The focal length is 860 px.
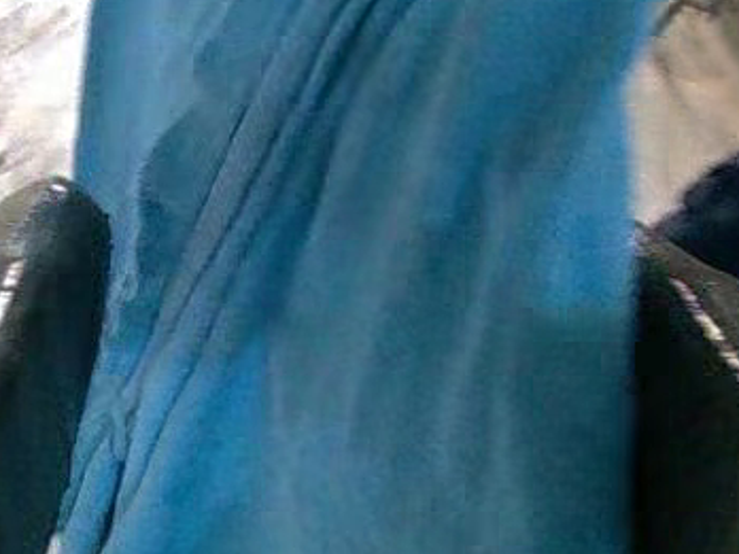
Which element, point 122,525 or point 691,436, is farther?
point 122,525

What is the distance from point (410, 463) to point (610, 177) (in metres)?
0.03

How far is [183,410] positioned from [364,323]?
3.0 cm

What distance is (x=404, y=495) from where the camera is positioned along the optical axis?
0.09 metres

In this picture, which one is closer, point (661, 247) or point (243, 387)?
point (661, 247)

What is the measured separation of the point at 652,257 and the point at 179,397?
5.7 cm

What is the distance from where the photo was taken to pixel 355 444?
92 mm

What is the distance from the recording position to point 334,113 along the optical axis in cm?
8.7

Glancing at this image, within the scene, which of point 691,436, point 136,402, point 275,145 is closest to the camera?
point 691,436

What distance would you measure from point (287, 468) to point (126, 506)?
25mm

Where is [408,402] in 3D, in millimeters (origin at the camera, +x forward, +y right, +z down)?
(85, 3, 12)

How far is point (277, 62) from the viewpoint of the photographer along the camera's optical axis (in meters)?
0.09

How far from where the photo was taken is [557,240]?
7.3 centimetres

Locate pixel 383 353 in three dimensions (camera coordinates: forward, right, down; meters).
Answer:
(0.087, 0.001, 0.007)

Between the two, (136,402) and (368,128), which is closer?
(368,128)

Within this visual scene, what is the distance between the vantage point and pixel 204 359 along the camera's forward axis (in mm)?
103

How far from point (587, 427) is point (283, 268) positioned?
0.122 feet

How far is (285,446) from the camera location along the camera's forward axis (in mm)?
102

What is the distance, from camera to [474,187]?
0.249ft

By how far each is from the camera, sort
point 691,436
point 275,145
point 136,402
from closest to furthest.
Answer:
point 691,436
point 275,145
point 136,402

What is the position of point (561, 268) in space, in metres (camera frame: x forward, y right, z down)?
(0.073, 0.015, -0.001)

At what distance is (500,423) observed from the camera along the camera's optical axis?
3.03 inches
